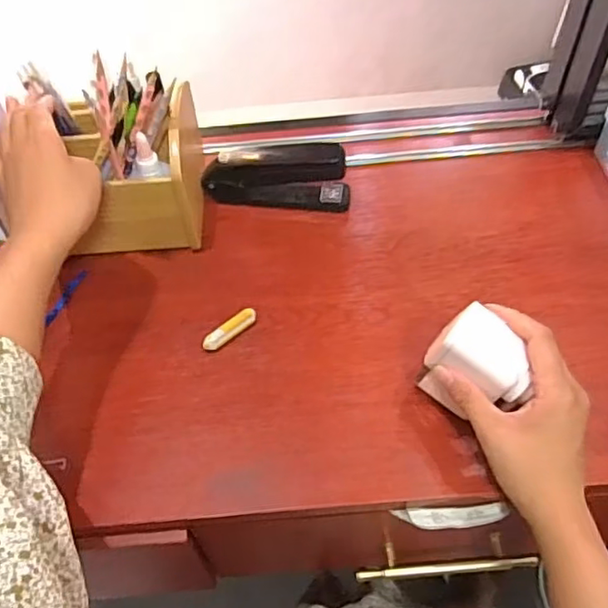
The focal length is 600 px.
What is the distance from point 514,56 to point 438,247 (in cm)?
165.2

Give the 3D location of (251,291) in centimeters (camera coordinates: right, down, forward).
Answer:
(-5.2, -1.0, 58.9)

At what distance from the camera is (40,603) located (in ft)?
1.04

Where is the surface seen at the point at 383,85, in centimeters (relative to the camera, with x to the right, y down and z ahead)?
(26.3, -72.7, 208.9)

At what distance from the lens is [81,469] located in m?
0.47

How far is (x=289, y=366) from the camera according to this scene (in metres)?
0.53

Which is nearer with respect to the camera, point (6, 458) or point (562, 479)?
point (6, 458)

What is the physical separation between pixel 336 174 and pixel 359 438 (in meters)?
0.28

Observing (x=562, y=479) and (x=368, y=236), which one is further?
(x=368, y=236)

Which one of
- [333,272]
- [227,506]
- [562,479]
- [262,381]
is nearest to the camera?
[562,479]

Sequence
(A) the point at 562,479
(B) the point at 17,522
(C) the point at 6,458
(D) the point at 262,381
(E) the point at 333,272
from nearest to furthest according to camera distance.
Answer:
1. (B) the point at 17,522
2. (C) the point at 6,458
3. (A) the point at 562,479
4. (D) the point at 262,381
5. (E) the point at 333,272

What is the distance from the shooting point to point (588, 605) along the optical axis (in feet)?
1.24

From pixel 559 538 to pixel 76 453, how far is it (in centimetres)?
37.2

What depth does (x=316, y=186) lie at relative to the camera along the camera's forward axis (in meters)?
0.66

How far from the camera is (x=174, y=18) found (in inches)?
74.71

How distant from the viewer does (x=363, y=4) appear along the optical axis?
1961 mm

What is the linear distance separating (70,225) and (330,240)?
268mm

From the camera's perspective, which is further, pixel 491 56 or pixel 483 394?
pixel 491 56

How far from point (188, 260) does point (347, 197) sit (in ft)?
0.61

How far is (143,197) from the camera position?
0.57 meters

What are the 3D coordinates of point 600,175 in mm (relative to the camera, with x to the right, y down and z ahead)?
(323, -137, 675)

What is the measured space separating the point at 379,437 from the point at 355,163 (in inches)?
14.26

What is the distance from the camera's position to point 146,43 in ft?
6.36
